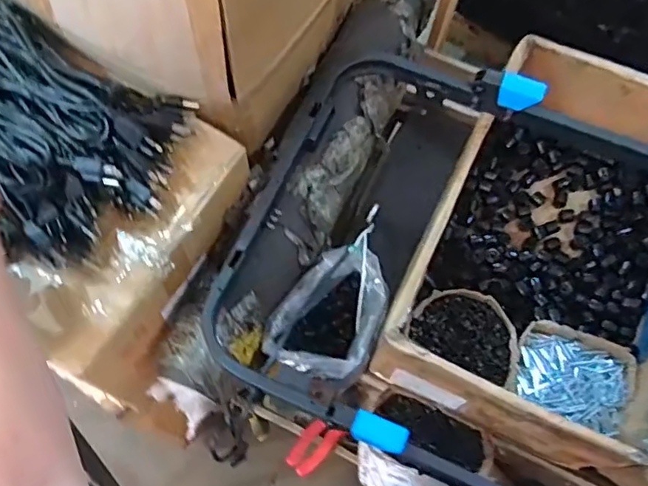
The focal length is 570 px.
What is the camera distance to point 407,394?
0.828 metres

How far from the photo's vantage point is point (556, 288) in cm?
90.1

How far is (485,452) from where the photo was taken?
804 mm

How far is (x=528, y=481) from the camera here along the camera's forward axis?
0.830 m

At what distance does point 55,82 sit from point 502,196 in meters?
0.692

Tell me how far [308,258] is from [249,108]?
208 mm

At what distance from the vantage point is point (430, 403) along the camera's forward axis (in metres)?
0.821

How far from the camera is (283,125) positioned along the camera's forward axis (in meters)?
0.835

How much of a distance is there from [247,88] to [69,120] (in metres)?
0.217

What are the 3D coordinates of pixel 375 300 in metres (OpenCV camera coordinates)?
(0.068, 0.080, 0.768)

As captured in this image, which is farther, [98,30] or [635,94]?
[635,94]

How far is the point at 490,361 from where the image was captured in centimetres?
80.8

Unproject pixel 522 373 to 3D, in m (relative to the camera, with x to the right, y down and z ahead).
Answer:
(0.273, 0.184, 0.795)

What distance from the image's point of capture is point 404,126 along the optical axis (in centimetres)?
109.1

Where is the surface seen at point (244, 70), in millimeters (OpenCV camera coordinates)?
(-94, -195, 683)

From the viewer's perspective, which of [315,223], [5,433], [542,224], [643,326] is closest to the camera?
[5,433]

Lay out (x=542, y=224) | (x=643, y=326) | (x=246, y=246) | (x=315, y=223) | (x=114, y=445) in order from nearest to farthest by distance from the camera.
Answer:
(x=246, y=246) < (x=315, y=223) < (x=643, y=326) < (x=542, y=224) < (x=114, y=445)

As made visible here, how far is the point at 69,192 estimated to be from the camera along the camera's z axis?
653mm

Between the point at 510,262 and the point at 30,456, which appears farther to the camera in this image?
the point at 510,262

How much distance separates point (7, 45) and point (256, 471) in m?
1.203

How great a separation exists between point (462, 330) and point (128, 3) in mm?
592

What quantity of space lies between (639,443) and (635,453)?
0.104 ft
